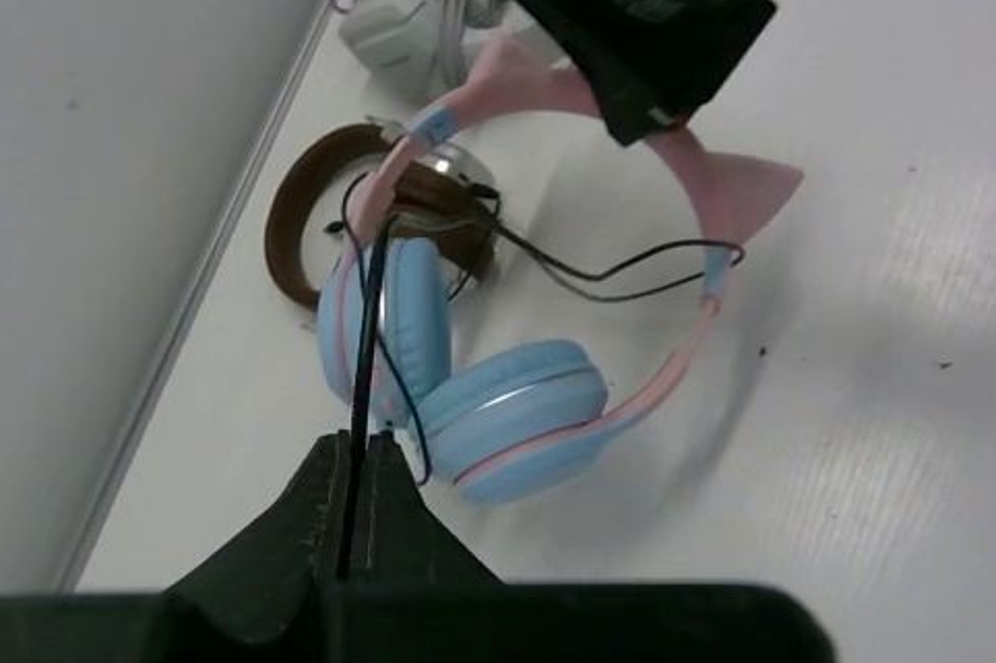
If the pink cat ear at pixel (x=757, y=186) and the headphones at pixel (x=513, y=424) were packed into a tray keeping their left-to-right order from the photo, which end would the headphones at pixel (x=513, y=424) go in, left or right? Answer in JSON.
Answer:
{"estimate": "left"}
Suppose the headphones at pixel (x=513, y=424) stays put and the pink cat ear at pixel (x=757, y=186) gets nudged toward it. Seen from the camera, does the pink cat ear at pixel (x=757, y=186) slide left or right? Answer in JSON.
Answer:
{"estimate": "left"}
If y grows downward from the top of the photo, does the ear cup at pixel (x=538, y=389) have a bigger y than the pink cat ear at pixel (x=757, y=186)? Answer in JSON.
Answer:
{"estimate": "yes"}
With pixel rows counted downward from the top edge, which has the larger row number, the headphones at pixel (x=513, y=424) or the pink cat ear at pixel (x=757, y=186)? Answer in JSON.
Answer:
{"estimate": "the headphones"}
